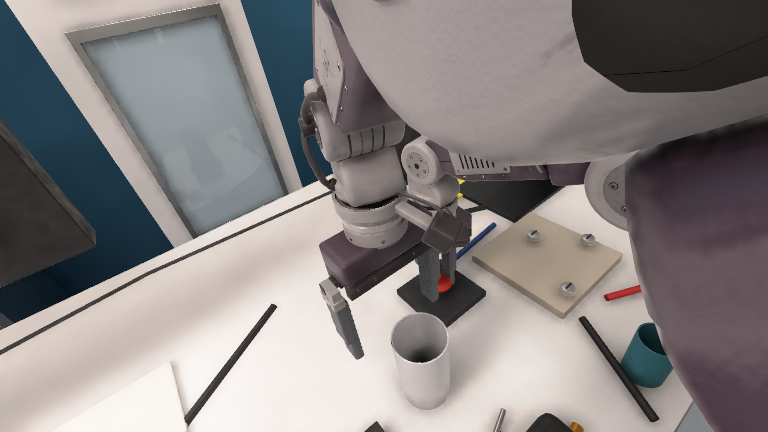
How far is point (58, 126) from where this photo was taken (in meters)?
1.440

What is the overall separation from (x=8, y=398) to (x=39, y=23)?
859mm

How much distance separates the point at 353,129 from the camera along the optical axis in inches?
7.69

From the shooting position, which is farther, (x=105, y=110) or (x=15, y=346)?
(x=105, y=110)

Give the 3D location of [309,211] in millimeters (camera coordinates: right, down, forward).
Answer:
(-207, -12, 949)

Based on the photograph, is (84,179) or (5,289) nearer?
(5,289)

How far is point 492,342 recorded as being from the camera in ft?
1.856

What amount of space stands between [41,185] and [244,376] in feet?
1.292

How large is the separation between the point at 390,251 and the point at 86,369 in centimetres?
68.2

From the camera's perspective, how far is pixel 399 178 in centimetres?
28.4

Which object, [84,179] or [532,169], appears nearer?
[532,169]

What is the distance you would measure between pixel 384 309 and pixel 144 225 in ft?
5.597

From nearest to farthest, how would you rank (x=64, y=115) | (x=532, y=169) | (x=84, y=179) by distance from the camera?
(x=532, y=169)
(x=64, y=115)
(x=84, y=179)

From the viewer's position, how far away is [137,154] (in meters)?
1.086

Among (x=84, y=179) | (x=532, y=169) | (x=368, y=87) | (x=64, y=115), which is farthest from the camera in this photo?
(x=84, y=179)

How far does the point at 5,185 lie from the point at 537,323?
761 mm

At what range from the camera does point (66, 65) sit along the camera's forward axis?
0.909 metres

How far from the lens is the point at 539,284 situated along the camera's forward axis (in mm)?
623

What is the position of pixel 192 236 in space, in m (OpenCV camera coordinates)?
(-0.718, 0.077, 1.283)

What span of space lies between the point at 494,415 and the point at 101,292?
34.73 inches

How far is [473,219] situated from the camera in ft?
2.702

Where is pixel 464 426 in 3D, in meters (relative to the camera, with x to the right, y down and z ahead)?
(0.111, 0.291, 0.473)

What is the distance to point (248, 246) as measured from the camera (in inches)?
33.93
